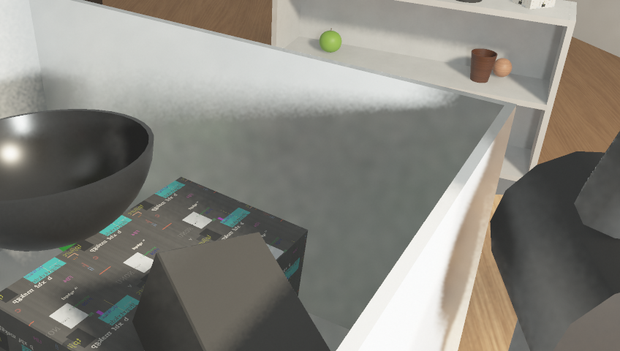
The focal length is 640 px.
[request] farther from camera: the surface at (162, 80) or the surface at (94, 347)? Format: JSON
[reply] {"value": "surface at (162, 80)"}
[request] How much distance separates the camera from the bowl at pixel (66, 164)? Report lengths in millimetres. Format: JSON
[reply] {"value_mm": 431}
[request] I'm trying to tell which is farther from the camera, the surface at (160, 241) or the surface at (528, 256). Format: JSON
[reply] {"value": "surface at (160, 241)"}
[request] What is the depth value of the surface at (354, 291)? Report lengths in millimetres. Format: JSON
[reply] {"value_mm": 493}
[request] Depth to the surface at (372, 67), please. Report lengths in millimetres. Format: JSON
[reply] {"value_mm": 1957}
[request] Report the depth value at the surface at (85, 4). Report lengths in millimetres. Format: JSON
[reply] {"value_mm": 496}
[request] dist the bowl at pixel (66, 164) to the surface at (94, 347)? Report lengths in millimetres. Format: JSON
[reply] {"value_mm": 168}
